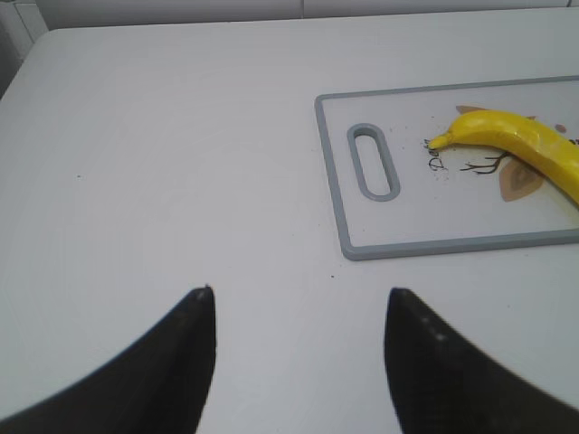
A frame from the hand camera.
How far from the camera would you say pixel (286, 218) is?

16.5 inches

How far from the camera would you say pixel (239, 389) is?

12.7 inches

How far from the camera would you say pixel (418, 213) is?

16.2 inches

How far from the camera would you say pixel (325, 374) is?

12.9 inches

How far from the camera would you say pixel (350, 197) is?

16.8 inches

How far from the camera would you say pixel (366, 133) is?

19.2 inches

